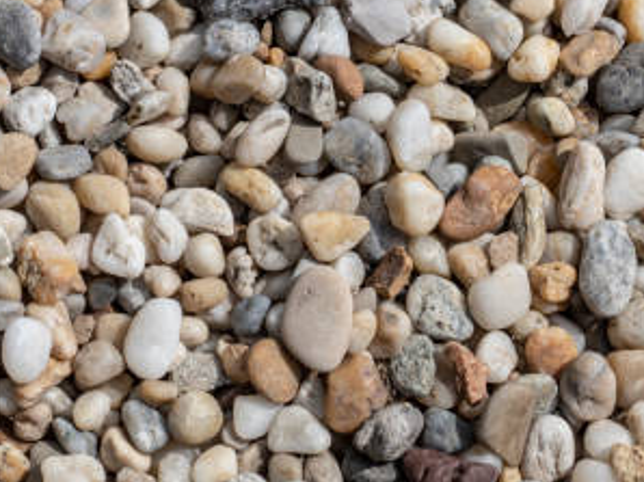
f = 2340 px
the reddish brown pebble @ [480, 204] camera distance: 694 mm
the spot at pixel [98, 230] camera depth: 694 mm
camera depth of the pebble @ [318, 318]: 672 mm
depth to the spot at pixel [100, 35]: 700 mm
